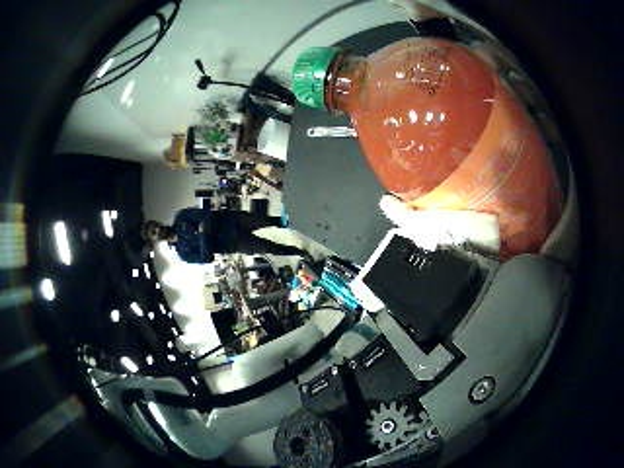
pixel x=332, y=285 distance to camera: 25.2 inches.
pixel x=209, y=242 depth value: 41.9 inches.
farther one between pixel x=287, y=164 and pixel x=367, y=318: Pixel x=287, y=164.
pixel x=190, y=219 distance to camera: 40.9 inches.
